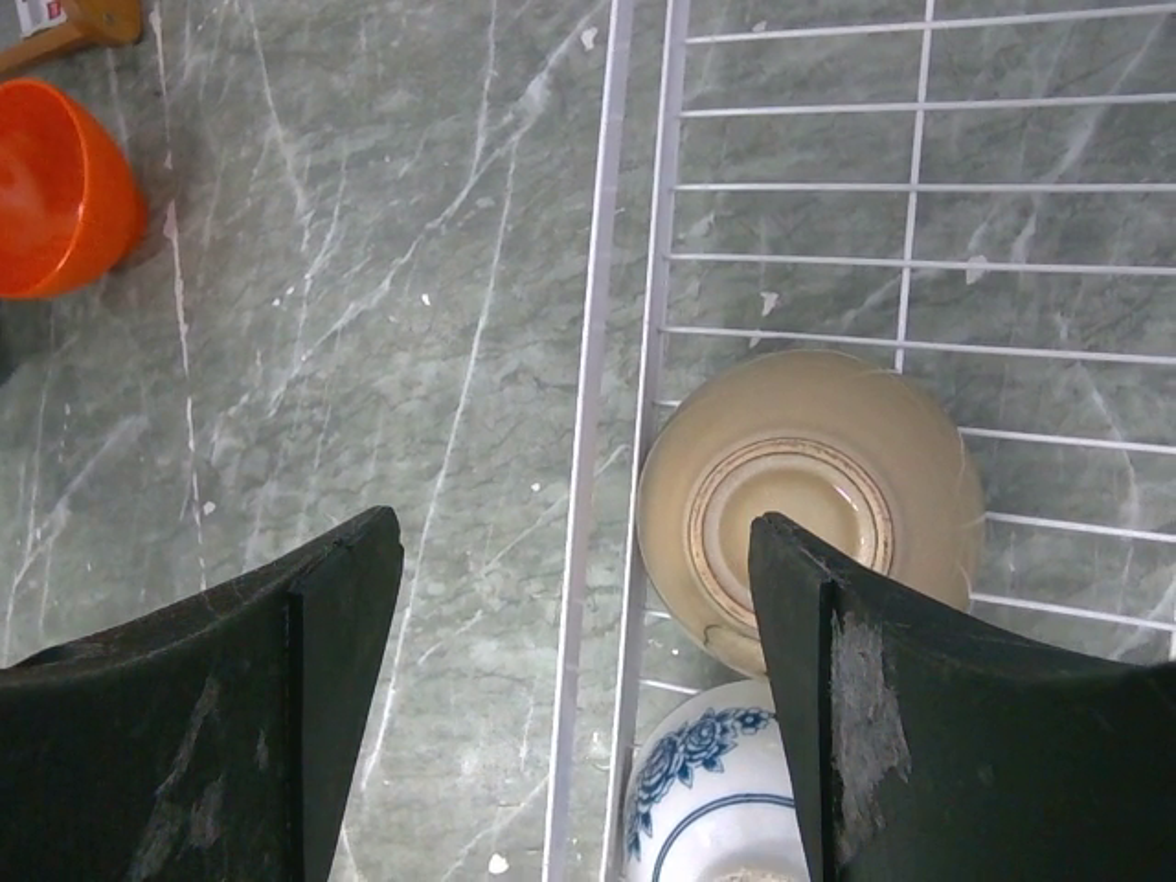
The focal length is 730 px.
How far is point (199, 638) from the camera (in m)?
0.076
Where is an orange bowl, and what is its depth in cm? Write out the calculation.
Position in the image: (50, 138)
Edges: (73, 101), (73, 287)
Apparent span = 287 - 101 = 186 px
True span ≈ 9.1 cm
Depth = focal length · true span / apparent span = 730 · 9.1 / 186 = 35.7 cm
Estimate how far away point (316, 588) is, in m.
0.100
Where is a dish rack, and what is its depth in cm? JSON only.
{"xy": [915, 350], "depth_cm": 27.9}
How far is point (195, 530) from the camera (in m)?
0.404
